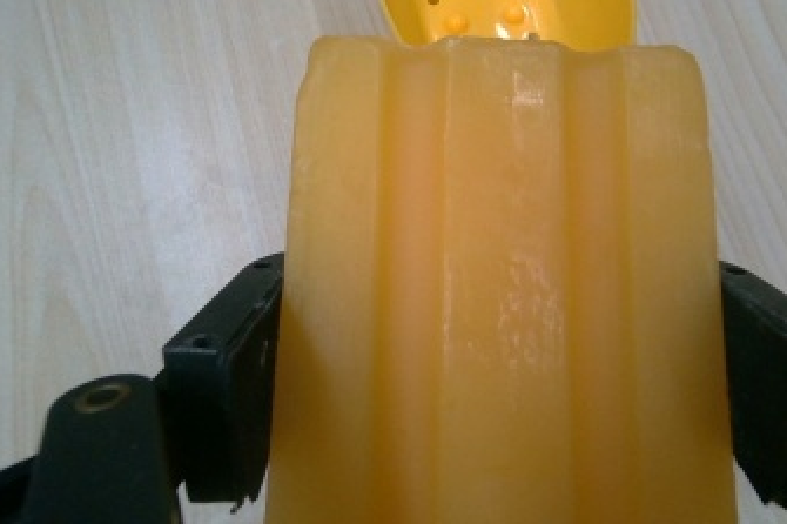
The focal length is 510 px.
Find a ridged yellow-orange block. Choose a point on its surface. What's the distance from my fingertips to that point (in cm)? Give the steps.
Where the fingertips would meet: at (478, 271), depth ~ 11.2 cm
Ridged yellow-orange block: at (503, 386), depth ~ 7.3 cm
Ahead = object depth - fingertip depth = 7.3 - 11.2 = -3.9 cm
Right of the fingertips ~ 0.0 cm
Down from the fingertips ~ 1.4 cm
Straight-line distance = sqrt(ahead**2 + right**2 + down**2) = sqrt((-3.9)**2 + 0.0**2 + 1.4**2) = 4.1 cm
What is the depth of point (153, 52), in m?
0.205
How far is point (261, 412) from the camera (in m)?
0.072
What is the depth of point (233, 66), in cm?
20.5
